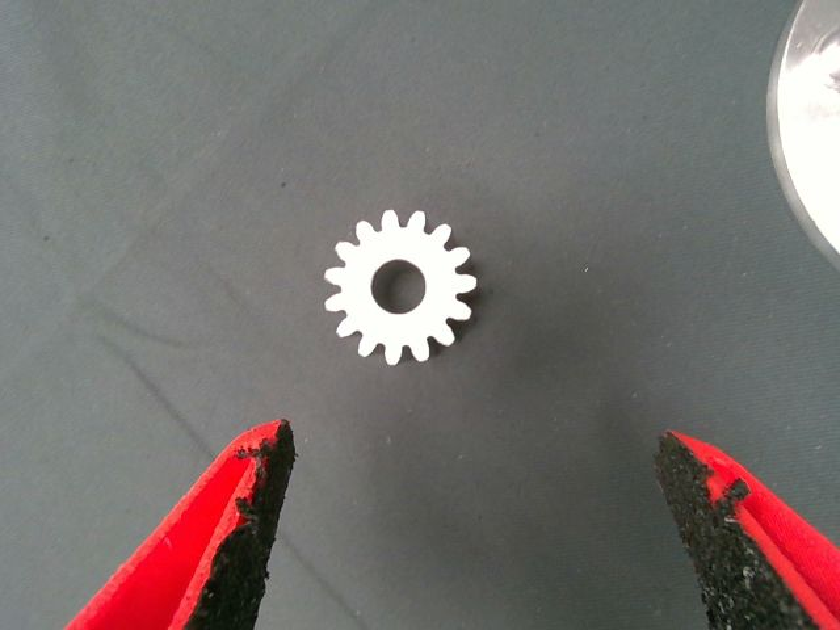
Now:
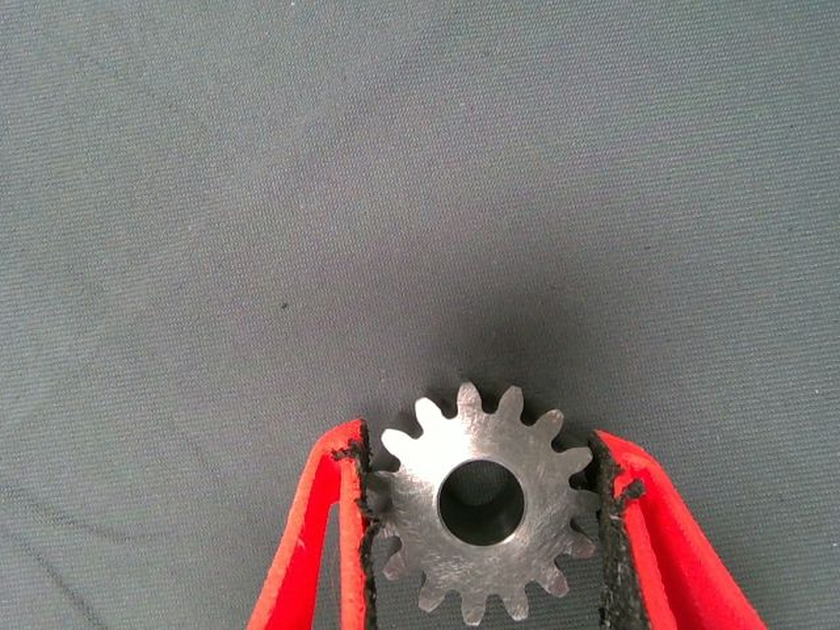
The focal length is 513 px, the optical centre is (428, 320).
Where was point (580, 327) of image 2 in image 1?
[487, 193]
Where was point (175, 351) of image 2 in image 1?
[211, 218]
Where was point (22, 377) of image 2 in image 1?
[112, 239]
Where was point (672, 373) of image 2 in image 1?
[553, 224]
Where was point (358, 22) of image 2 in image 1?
out of view
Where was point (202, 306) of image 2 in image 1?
[229, 186]
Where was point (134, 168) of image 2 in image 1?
[182, 93]
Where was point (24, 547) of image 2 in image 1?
[116, 351]
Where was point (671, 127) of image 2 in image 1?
[556, 47]
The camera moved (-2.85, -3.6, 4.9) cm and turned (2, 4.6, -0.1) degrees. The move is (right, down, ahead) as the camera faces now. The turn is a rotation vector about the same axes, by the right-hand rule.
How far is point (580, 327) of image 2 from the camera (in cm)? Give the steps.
In image 1: (487, 193)
Lens distortion: small
Without the rotation = (487, 193) rotated by (-2, -4.6, 0.1) degrees = (445, 213)
Parallax in x = 445 - 580 = -135 px
Pixels from centre = 445 - 428 = 17 px
Depth = (focal length * move right - pixels from centre * move ahead) / parallax = (513 * (-2.85) - 17 * 4.9) / (-135) = (-1462.05 - 83.3) / (-135) = -1545.35 / (-135) = 11.4 cm
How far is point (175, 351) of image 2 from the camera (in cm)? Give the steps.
In image 1: (211, 218)
Lens distortion: small
Without the rotation = (211, 218) rotated by (-2, -4.6, 0.1) degrees = (162, 233)
Parallax in y = 233 - 351 = -118 px
Pixels from centre = 233 - 320 = -87 px
Depth = (focal length * move down - pixels from centre * move ahead) / parallax = (513 * (-3.6) - (-87) * 4.9) / (-118) = (-1846.8 - (-426.3)) / (-118) = -1420.5 / (-118) = 12.0 cm
